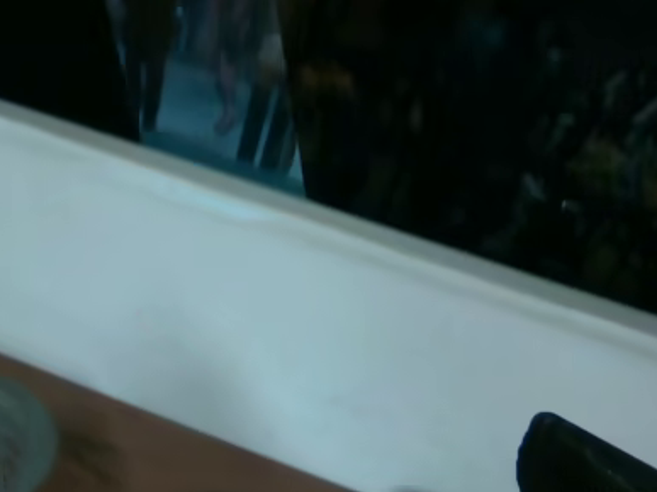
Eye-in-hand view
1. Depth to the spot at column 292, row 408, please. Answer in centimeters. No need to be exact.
about 73 cm
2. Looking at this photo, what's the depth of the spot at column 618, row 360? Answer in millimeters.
about 633 mm
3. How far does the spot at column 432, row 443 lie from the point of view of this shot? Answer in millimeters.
about 714 mm
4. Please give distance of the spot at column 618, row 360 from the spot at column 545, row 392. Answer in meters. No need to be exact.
about 0.08 m
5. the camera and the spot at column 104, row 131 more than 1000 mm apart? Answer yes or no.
no
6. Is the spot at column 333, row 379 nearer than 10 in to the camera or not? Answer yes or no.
no
